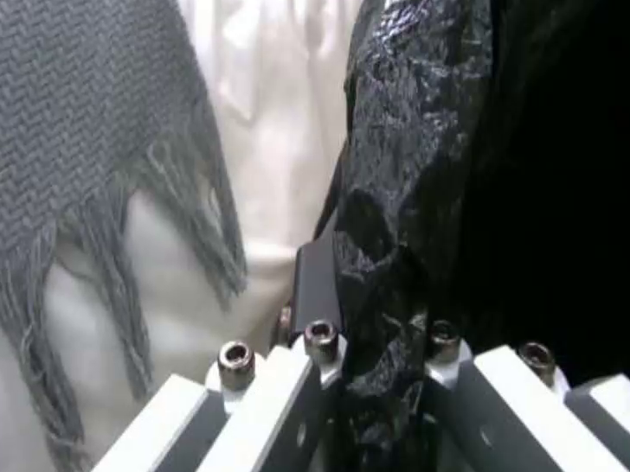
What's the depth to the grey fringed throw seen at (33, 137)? Roughly 247 mm from the viewpoint.
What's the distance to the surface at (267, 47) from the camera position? The depth is 343 mm.
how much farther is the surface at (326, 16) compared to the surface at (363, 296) By about 282 mm.
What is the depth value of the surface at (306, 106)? Its depth is about 366 mm.
